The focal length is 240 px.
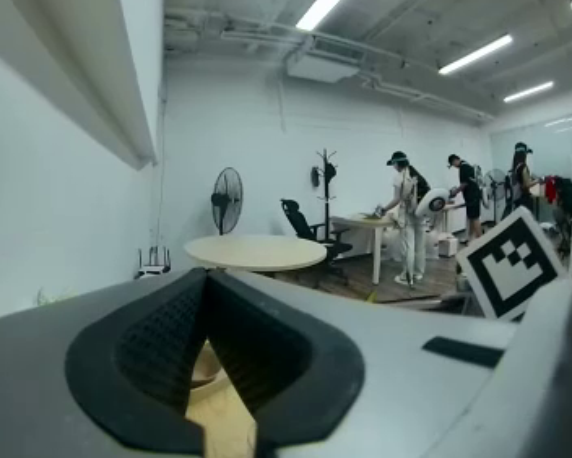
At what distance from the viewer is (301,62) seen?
112.73 inches

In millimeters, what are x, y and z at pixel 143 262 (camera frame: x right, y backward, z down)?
(-1473, -2405, 435)

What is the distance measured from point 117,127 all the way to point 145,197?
1506mm

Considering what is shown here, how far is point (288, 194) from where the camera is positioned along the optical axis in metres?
3.557

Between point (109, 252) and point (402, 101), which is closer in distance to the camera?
point (109, 252)

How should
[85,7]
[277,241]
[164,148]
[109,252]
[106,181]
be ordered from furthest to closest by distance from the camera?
[164,148] → [277,241] → [109,252] → [106,181] → [85,7]

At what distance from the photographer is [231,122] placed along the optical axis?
119.34 inches

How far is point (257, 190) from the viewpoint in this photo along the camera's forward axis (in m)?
3.334

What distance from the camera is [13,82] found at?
0.527 ft

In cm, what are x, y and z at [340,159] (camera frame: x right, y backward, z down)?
(88.4, -390.8, -103.8)

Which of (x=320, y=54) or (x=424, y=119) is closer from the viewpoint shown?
(x=320, y=54)

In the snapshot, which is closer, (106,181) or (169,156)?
(106,181)

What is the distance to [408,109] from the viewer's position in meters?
4.633

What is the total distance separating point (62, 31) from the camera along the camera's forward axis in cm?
23.4

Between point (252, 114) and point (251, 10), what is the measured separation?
1390 millimetres

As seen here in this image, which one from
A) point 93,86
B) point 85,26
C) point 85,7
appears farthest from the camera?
point 93,86

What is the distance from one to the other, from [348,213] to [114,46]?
13.070 feet

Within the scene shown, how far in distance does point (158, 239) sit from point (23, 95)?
113.49 inches

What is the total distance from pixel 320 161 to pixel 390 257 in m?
2.000

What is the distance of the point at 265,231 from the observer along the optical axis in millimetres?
3471

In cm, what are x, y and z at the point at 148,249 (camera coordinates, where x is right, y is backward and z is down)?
(-158.3, -267.5, 31.8)

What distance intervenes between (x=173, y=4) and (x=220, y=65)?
130.2 centimetres

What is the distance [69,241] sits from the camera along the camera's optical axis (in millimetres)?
483
